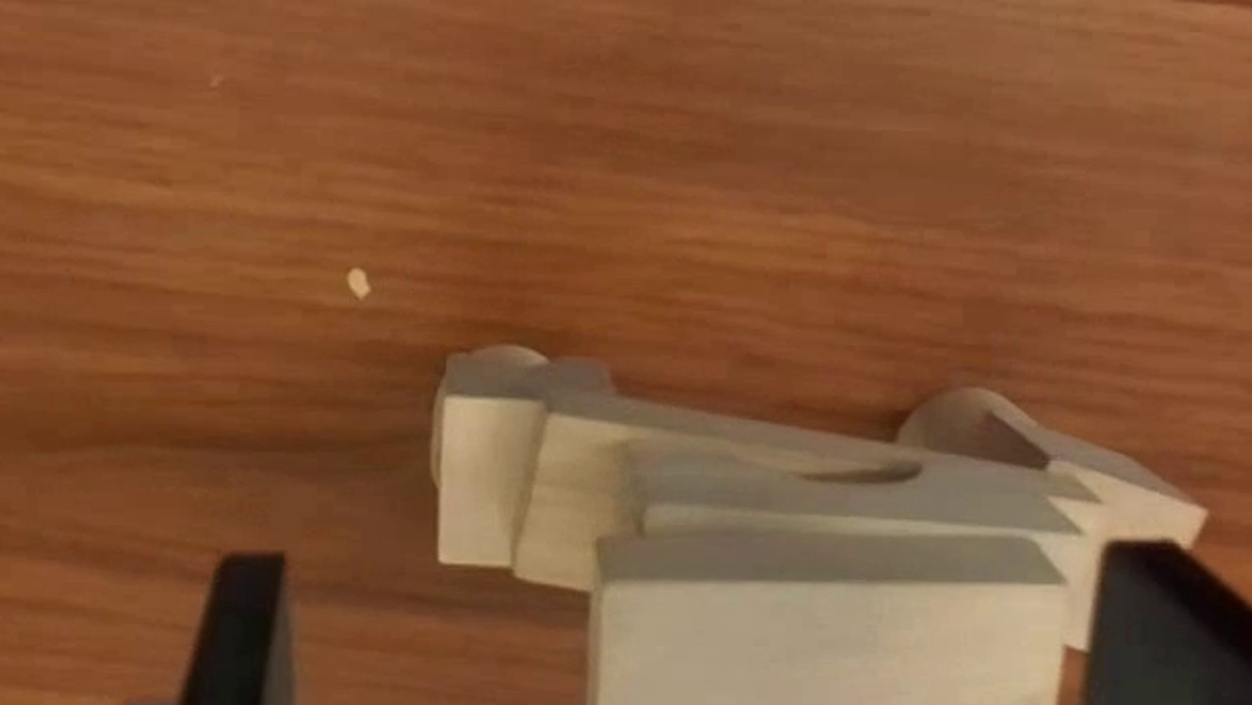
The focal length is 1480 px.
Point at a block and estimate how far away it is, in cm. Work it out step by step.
Pixel: (810, 655)
Edges: (591, 651), (1061, 659)
Size in the image = sqrt((1061 - 591)^2 + (659 - 651)^2) = 470 px
Actual size: about 5.9 cm
Distance from the camera = focal length * actual size / size in the image = 1480 * 5.9 / 470 = 18.6 cm
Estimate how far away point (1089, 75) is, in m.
0.289
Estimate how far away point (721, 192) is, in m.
0.299
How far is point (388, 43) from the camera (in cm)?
29.3
